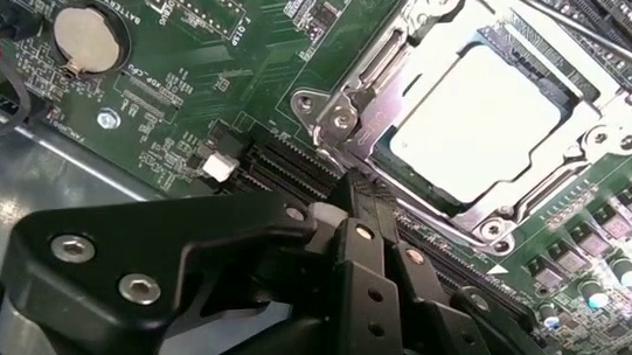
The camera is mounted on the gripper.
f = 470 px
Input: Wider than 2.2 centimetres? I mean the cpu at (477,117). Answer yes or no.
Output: Yes
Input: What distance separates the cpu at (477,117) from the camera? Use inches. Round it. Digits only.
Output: 6
